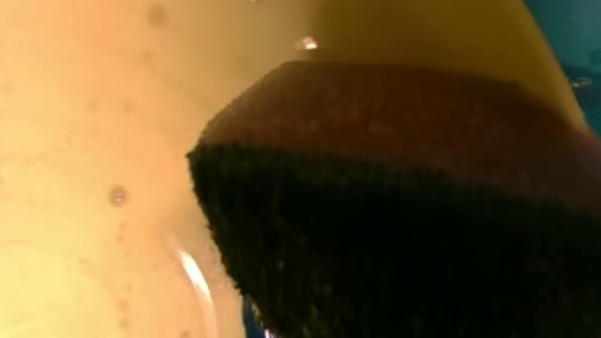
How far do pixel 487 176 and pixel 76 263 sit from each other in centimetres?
7.5

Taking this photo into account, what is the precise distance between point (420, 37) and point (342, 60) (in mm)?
12

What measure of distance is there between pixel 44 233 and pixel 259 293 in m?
0.050

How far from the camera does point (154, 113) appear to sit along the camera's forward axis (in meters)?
0.094

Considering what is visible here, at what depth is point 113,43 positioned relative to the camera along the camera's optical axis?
0.092 m

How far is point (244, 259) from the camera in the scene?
7.3 centimetres

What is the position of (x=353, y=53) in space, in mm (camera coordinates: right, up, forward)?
(8, 17, 82)

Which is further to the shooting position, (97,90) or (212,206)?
(97,90)

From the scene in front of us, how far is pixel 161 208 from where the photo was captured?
0.326 ft

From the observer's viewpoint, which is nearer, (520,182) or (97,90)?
(520,182)

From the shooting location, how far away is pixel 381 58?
0.081 meters

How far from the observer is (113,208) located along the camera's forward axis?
0.333 ft

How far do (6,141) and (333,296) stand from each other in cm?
6.4

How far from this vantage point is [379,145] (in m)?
0.067

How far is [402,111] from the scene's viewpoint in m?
0.072

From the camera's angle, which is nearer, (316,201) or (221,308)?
(316,201)

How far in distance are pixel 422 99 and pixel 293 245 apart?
0.025 m

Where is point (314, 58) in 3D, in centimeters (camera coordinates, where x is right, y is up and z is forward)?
(0.2, 1.6, 8.5)

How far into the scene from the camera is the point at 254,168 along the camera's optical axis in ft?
0.225

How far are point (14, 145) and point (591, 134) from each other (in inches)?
3.55

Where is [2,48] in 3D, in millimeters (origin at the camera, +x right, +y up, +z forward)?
(-45, 19, 96)
